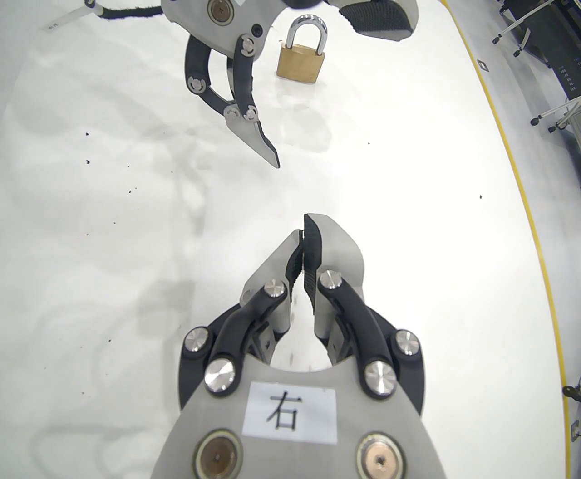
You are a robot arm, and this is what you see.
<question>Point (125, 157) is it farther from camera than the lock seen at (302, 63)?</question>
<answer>no</answer>
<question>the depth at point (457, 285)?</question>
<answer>approx. 22.2 cm</answer>
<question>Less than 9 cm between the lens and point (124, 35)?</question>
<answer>no</answer>
